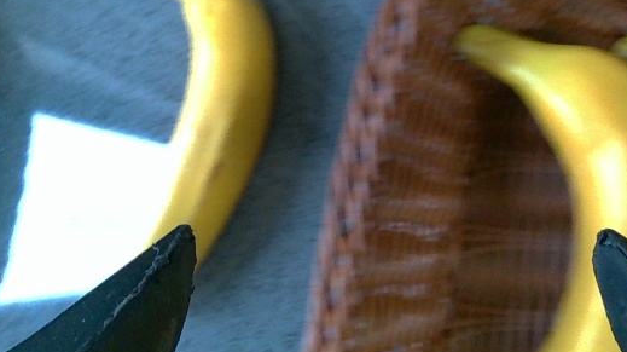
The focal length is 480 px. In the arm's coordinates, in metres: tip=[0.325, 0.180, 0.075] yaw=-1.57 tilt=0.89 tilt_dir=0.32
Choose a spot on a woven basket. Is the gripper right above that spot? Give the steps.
Woven basket: pixel (445, 240)
Spot straight below the gripper: (469, 265)
Error right in the picture ≈ -0.009 m
Error up in the picture ≈ 0.010 m
Picture right, in the arm's axes = (cos(yaw), sin(yaw)) = (cos(-1.57), sin(-1.57)) = (0.001, -1.000)
Picture up, in the arm's axes = (-sin(yaw), cos(yaw)) = (1.000, 0.001)
Move = error right · picture right + error up · picture up = -0.009 · (0.001, -1.000) + 0.010 · (1.000, 0.001) = (0.010, 0.009) m
New position = tip + move = (0.325, 0.180) + (0.010, 0.009) = (0.335, 0.189) m
Length of the move = √(0.010² + 0.009²) = 0.013 m
Lined up (within 0.02 m)? 0.013 < 0.02, so yes
